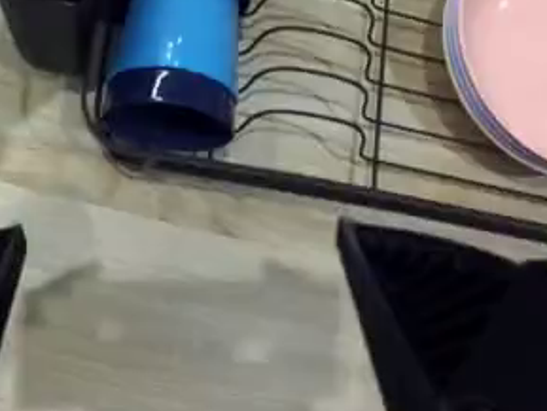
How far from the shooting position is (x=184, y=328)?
1.383 feet

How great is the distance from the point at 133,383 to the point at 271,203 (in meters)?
0.142

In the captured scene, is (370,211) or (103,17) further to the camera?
(370,211)

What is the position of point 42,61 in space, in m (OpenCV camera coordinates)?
(-0.133, -0.084, 0.385)

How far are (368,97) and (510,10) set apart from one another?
114 millimetres

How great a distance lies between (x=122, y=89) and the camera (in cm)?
35.5

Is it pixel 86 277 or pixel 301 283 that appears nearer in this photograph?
pixel 86 277

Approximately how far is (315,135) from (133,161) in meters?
0.125

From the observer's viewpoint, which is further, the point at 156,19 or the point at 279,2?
the point at 279,2

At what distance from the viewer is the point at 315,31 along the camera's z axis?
48.4 cm

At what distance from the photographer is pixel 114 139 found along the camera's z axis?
1.320ft

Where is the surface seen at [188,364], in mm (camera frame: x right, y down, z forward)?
(-52, 96, 418)

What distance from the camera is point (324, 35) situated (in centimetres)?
48.7

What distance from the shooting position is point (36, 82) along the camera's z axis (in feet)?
1.374

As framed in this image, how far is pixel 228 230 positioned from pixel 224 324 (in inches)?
2.32

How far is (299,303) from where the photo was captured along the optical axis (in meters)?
0.447

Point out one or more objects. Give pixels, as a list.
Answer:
- black wire rack (388, 71)

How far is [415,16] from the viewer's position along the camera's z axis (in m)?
0.511
